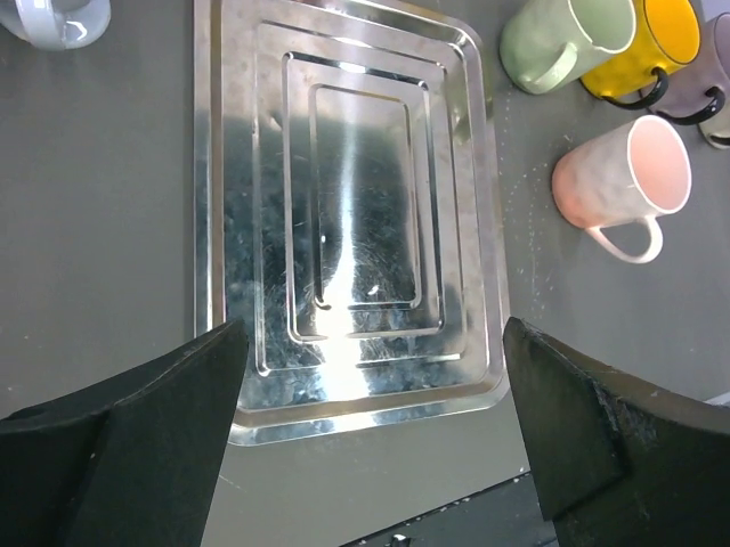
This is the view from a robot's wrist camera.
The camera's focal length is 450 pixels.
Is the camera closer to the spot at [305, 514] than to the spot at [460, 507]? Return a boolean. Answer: true
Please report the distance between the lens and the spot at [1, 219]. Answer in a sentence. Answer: The spot at [1, 219] lies at roughly 25.3 centimeters from the camera.
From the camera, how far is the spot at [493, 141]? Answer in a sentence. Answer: The range from the camera to the spot at [493, 141] is 41.8 centimeters.
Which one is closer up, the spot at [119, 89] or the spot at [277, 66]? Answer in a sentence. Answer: Of the spot at [119, 89] and the spot at [277, 66], the camera is closer to the spot at [119, 89].
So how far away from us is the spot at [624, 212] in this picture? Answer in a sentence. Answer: Relative to the camera, the spot at [624, 212] sits at a depth of 39.2 centimeters.
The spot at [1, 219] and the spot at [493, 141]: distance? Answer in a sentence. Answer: A straight line from the spot at [1, 219] to the spot at [493, 141] would be 37.8 centimeters long.
